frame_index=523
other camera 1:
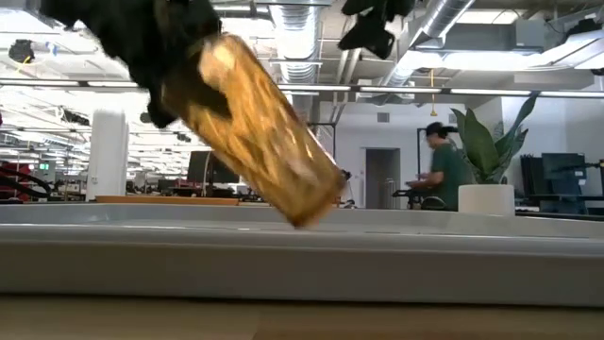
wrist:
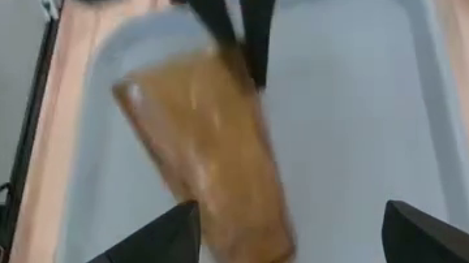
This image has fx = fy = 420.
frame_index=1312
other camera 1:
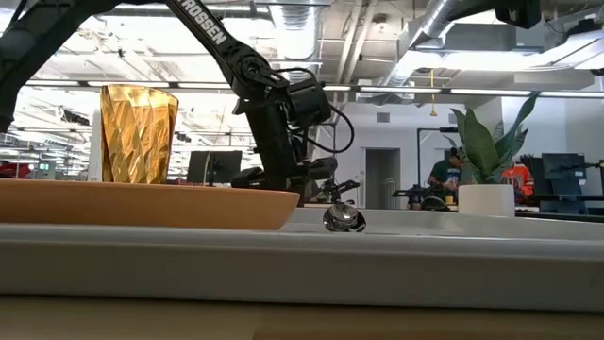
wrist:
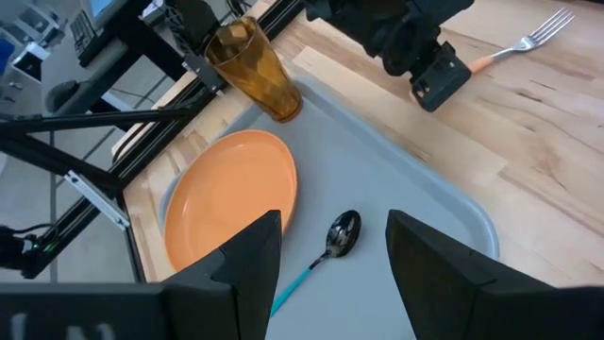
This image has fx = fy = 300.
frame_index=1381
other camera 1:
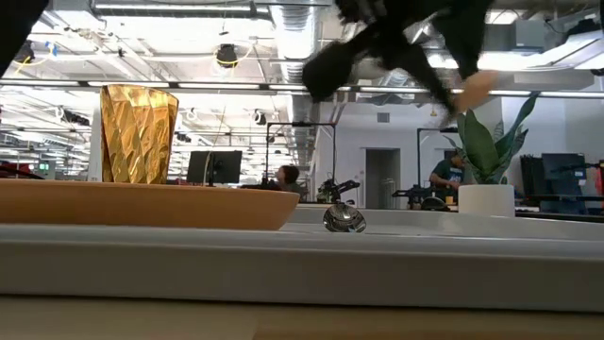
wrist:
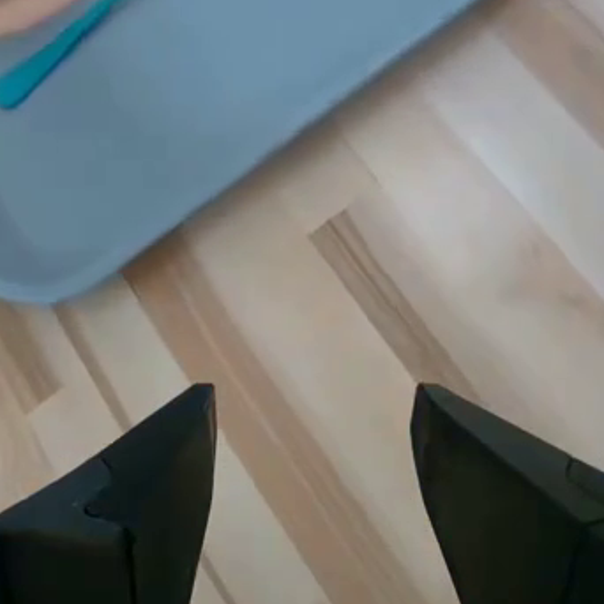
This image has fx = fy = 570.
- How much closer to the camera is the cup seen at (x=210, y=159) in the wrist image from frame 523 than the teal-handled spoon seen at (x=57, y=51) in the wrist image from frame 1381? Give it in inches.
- 3.2 inches.
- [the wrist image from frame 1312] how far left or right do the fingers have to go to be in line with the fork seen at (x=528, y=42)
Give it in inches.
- Right 10.8 inches.
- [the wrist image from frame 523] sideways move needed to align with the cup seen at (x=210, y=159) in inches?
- Left 1.5 inches.
